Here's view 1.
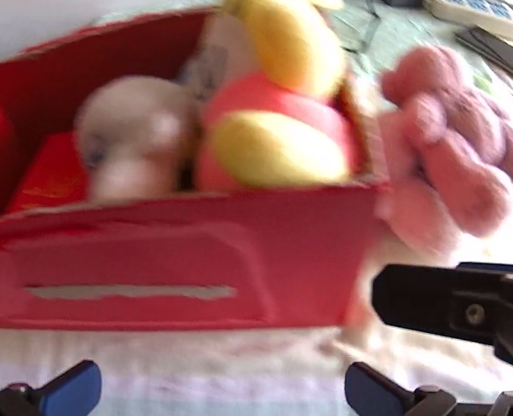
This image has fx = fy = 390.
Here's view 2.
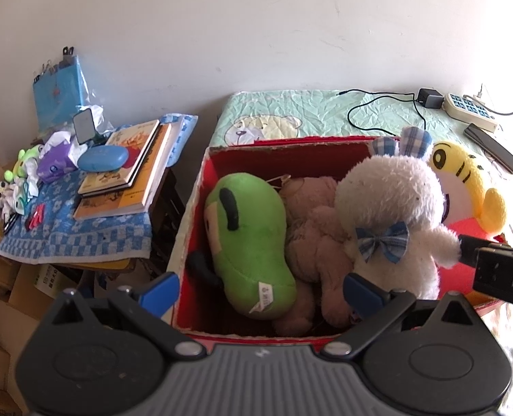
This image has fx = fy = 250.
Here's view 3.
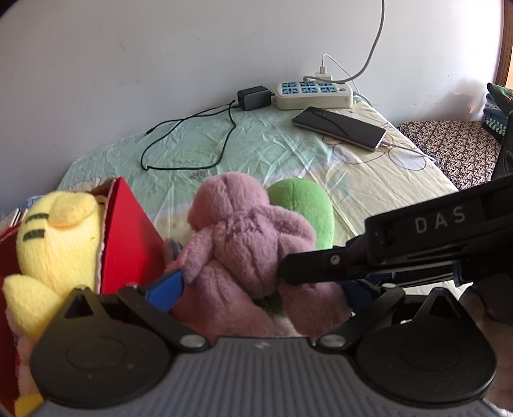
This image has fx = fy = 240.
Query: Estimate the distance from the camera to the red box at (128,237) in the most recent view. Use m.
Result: Looks like 0.151 m.
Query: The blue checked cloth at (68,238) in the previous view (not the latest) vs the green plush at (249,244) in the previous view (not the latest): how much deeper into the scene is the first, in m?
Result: It's 0.205 m deeper.
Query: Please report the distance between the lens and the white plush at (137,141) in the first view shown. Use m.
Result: It's roughly 0.199 m from the lens.
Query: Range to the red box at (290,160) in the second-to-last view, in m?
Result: I'd say 0.264 m.
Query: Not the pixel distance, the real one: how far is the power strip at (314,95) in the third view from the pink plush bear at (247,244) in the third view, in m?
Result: Roughly 0.405 m in a straight line.
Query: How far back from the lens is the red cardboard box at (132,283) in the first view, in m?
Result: Somewhere near 0.190 m.
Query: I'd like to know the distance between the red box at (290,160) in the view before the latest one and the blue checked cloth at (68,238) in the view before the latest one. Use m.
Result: Close to 0.435 m.
